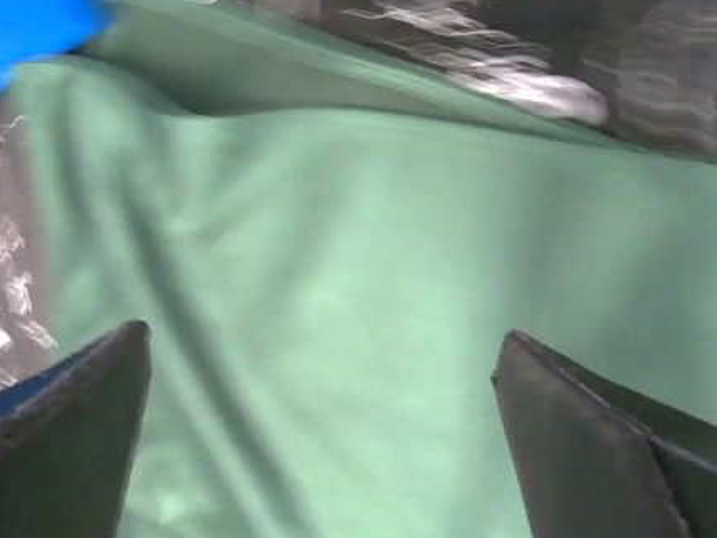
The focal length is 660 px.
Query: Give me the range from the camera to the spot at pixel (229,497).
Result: 342 mm
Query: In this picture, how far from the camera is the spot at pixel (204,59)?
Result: 261 mm
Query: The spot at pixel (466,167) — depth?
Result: 246 mm
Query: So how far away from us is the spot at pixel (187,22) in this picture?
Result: 259 mm
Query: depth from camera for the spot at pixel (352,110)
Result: 250 mm
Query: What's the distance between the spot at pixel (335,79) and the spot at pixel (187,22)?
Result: 67 mm
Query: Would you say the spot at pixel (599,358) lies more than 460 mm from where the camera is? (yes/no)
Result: no
